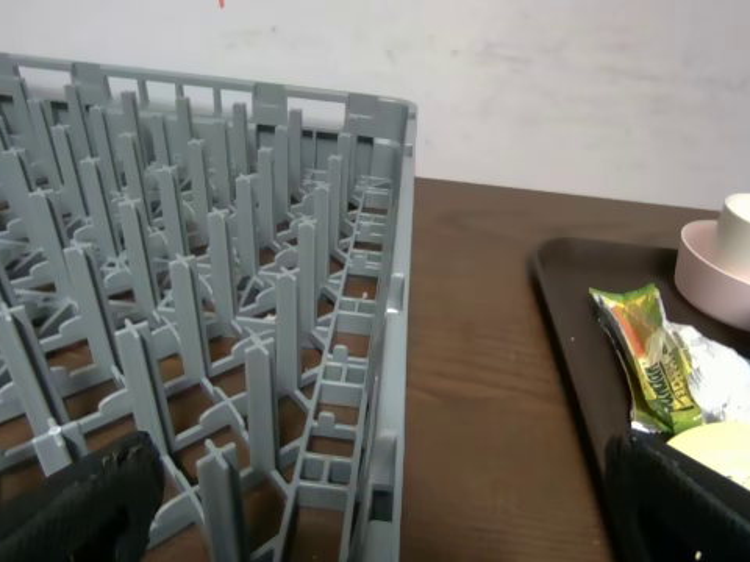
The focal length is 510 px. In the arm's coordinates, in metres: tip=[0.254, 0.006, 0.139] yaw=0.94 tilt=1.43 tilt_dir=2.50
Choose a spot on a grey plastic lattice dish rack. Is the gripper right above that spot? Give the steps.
Grey plastic lattice dish rack: at (133, 227)
Going straight down, the gripper lands: below the image
Error right in the image: about -0.136 m
Error up in the image: about 0.204 m
Image right, in the arm's axes = (cos(yaw), sin(yaw)) = (cos(0.94), sin(0.94)) = (0.590, 0.808)
Image up, in the arm's axes = (-sin(yaw), cos(yaw)) = (-0.808, 0.590)
Move = error right * image right + error up * image up = -0.136 * (0.590, 0.808) + 0.204 * (-0.808, 0.590) = (-0.245, 0.010) m
Goal = tip + move = (0.254, 0.006) + (-0.245, 0.010) = (0.009, 0.016) m
Length of the move = sqrt((-0.245)^2 + 0.010^2) = 0.245 m
Lined up (within 0.02 m)? 0.245 >= 0.02, so no
